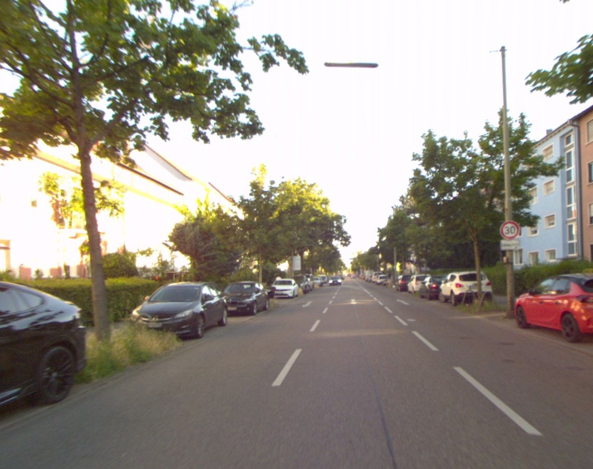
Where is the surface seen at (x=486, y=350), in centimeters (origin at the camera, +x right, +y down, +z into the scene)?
(407, 245, 862)

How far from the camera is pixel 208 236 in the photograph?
92.7ft

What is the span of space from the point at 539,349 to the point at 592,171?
2530 centimetres

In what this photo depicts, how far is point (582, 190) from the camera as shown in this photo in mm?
28641

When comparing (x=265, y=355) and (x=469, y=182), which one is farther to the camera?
(x=469, y=182)

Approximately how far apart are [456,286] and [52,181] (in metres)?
21.9

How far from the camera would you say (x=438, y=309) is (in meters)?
19.0

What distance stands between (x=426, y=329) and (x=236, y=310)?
8249mm

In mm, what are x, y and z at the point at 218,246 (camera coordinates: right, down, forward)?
(-4921, 859, 29212)

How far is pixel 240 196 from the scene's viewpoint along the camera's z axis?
2286 centimetres

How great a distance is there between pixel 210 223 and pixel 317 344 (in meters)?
19.4

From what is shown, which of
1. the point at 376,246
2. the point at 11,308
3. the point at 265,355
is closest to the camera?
the point at 11,308

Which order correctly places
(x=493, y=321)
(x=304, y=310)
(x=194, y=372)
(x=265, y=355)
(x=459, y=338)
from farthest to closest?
(x=304, y=310)
(x=493, y=321)
(x=459, y=338)
(x=265, y=355)
(x=194, y=372)

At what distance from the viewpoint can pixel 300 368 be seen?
760 centimetres

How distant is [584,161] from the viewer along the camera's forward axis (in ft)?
93.5

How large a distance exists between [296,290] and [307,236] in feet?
44.1

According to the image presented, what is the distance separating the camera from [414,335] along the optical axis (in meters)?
10.8

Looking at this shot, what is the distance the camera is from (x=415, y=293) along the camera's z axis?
1172 inches

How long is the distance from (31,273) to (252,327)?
49.3 ft

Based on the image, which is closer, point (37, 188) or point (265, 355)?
point (265, 355)

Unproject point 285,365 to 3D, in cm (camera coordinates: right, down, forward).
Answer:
(-16, 244, 789)

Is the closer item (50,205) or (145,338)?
(145,338)

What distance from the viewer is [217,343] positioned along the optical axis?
37.0 ft
